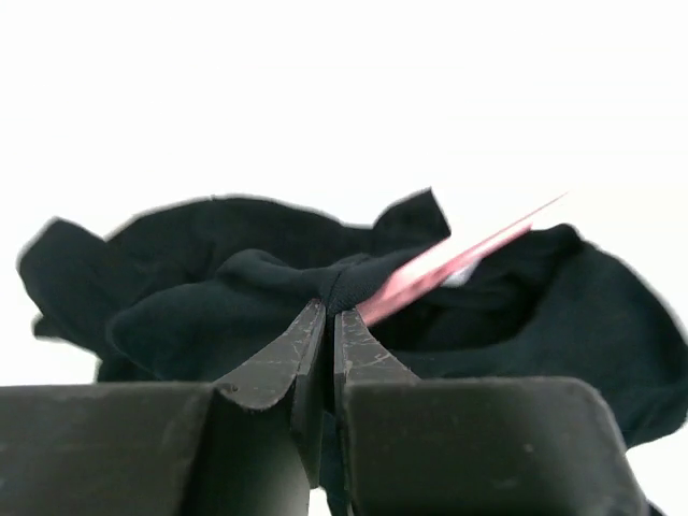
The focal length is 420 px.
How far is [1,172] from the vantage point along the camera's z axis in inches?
13.20

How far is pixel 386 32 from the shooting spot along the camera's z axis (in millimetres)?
318

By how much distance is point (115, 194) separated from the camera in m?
0.332

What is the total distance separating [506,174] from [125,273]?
0.969ft

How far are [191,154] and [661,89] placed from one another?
35.9 cm

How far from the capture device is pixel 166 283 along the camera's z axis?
0.302 meters

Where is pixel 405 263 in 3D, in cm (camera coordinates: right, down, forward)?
(2.2, 0.0, 15.5)

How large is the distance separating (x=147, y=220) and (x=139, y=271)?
40 millimetres

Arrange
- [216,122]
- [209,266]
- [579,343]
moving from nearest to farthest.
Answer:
1. [579,343]
2. [209,266]
3. [216,122]

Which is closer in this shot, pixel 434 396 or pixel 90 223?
pixel 434 396

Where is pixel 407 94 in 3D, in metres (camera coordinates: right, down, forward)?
(0.046, -0.129, 0.319)

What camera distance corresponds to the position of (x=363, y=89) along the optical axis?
32.0 centimetres

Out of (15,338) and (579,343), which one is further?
(15,338)

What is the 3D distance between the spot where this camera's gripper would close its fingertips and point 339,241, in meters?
0.164

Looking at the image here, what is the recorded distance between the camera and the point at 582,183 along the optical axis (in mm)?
316

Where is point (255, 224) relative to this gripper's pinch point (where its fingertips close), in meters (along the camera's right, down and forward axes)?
(-0.062, -0.046, 0.161)

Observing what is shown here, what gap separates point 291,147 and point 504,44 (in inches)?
7.04

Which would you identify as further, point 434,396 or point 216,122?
point 216,122

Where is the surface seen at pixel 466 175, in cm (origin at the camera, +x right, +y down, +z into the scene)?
(9.1, -6.7, 32.0)

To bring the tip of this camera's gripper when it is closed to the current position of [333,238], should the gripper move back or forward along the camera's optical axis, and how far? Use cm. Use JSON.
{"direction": "forward", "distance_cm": 16.1}

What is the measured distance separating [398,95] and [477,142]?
0.231 feet

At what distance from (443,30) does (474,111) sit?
0.214ft

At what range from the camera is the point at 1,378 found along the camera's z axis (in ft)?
1.123

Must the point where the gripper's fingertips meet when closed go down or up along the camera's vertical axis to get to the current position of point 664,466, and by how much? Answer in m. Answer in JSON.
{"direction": "down", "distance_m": 0.140}

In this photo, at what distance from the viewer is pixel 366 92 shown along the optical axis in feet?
1.051

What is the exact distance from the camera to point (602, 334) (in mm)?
233

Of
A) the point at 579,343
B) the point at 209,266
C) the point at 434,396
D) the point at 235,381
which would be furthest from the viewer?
the point at 209,266
